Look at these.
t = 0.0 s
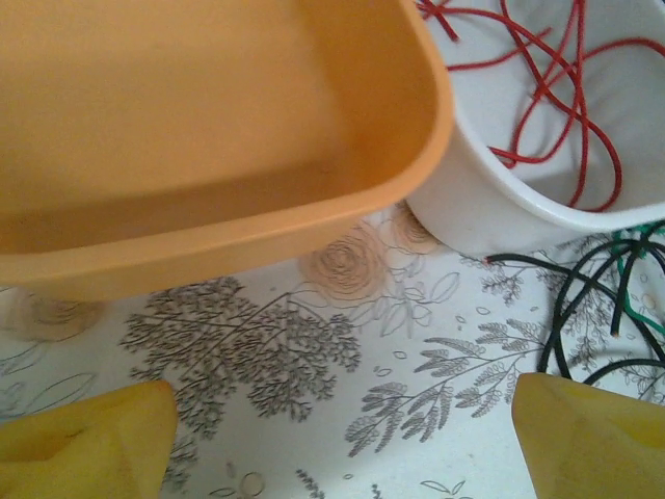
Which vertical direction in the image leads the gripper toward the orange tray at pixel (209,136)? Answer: Up
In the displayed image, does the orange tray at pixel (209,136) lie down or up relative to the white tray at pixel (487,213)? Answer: Up
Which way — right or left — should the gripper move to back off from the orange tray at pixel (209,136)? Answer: Right
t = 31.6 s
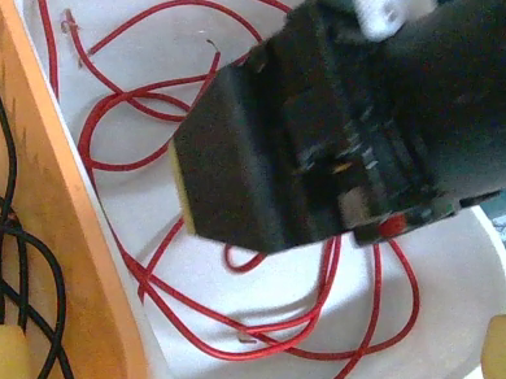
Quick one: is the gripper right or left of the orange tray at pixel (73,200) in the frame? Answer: Right
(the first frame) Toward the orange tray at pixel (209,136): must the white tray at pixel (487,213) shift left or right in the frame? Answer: Left
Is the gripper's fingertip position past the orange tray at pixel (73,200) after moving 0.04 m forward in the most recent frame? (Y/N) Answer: N
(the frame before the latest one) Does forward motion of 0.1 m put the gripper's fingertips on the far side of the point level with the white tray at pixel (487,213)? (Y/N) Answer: Y
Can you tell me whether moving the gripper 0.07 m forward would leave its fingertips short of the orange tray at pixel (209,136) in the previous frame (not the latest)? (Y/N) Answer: Y
